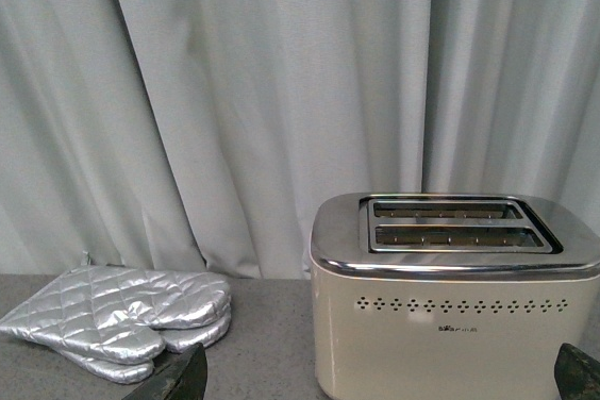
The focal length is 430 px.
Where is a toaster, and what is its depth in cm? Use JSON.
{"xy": [449, 297], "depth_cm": 33.2}
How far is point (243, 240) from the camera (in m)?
0.608
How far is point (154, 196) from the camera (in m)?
0.559
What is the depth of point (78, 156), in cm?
55.4
